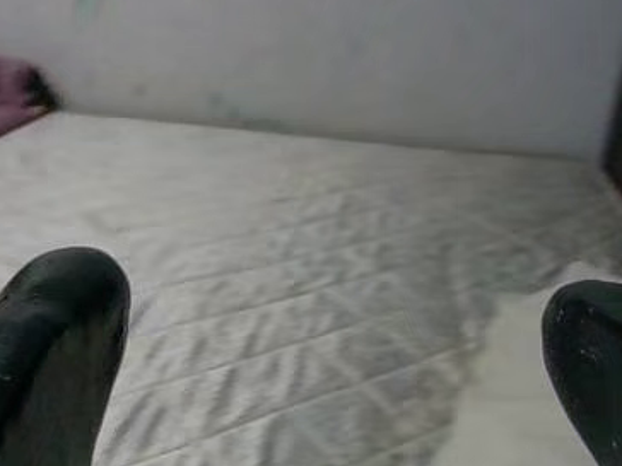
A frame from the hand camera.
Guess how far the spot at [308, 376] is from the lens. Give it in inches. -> about 30.1 inches
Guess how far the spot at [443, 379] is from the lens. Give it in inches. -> about 30.5 inches
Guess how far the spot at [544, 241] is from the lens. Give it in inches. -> about 43.7 inches
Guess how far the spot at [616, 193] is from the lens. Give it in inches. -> about 51.3 inches
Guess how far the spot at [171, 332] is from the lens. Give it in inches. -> about 32.4 inches
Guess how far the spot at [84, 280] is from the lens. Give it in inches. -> about 3.6 inches
